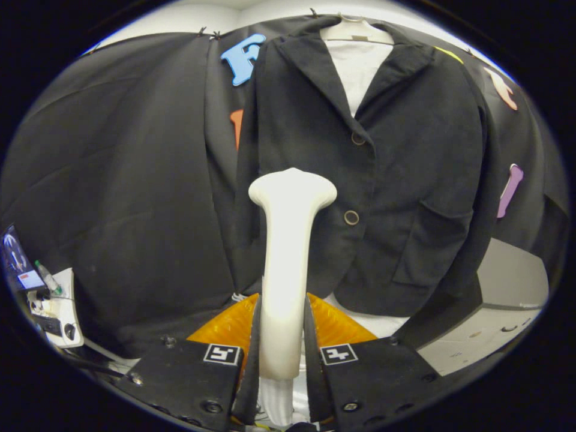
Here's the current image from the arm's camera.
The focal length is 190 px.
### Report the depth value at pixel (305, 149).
Approx. 27.5 cm

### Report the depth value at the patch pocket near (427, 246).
Approx. 21.3 cm

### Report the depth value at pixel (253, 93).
Approx. 29.8 cm

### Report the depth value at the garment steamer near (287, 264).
Approx. 12.9 cm

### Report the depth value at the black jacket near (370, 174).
Approx. 23.4 cm

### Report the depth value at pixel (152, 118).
Approx. 53.5 cm

